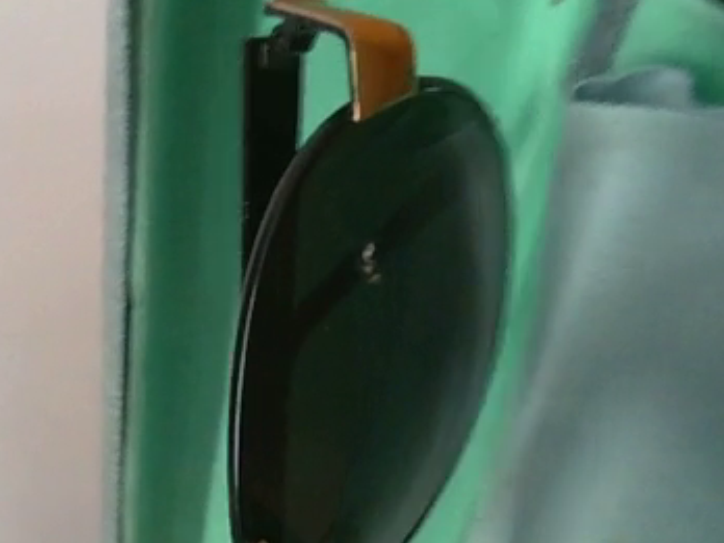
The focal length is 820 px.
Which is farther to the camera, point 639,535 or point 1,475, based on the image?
point 1,475

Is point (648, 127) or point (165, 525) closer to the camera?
point (648, 127)

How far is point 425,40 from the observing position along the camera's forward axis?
117 millimetres

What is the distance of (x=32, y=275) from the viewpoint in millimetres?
463

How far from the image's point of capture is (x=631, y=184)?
0.108m

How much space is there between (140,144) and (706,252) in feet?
0.233

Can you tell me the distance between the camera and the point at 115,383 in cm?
12.1

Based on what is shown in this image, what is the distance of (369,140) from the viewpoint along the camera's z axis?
0.083 meters

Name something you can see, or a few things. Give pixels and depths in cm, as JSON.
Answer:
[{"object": "open case", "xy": [177, 165], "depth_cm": 10.6}]

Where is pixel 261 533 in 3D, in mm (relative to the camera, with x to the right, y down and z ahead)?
(-10, 26, 79)

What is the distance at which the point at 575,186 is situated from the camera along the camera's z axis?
11.5 centimetres

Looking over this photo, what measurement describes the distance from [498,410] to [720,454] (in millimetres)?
38

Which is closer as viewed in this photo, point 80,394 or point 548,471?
point 548,471

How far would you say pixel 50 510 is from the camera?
57.2 cm

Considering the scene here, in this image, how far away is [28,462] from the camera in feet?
1.770

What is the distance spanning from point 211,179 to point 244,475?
46 mm

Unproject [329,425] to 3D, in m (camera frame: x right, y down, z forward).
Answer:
(-0.003, 0.016, 0.082)

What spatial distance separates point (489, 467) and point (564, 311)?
0.116ft
